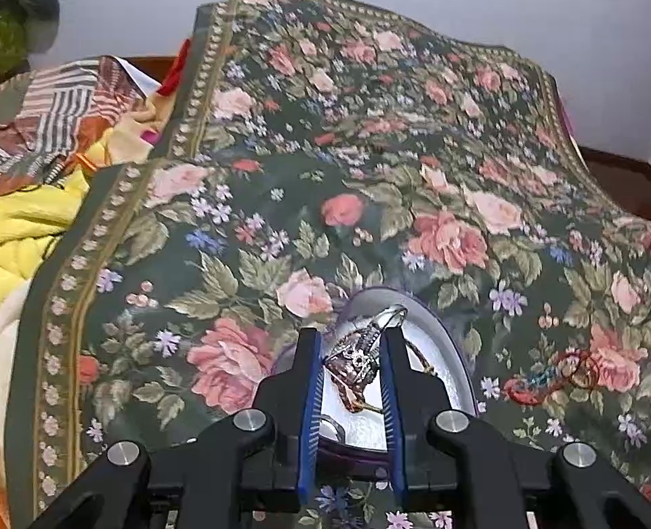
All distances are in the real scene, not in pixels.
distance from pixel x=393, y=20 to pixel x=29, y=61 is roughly 150.6 centimeters
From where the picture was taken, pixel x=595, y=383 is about 24.1 centimeters away.
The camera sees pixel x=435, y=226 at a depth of 28.7 centimeters.
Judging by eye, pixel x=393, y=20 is 71.9 centimeters from the camera.
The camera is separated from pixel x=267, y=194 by 30.2 centimeters.
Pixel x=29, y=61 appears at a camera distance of 124.2 centimeters.
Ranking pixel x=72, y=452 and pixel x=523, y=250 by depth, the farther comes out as pixel x=523, y=250.
